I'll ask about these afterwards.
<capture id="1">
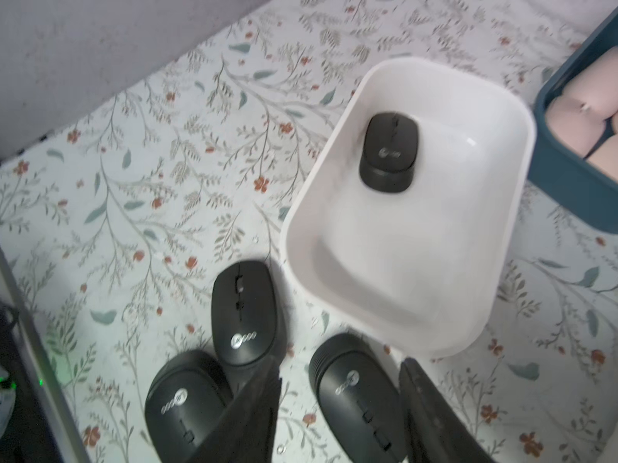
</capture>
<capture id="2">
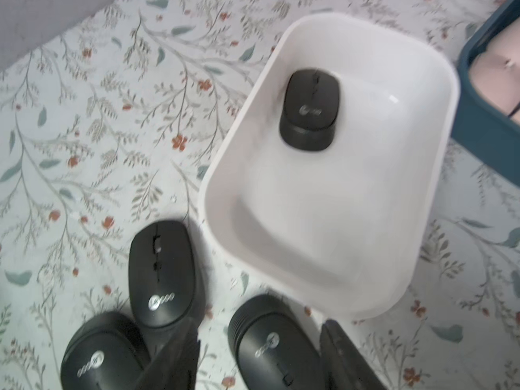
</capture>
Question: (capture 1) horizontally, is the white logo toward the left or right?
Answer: Left.

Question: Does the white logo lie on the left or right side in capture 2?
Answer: Left.

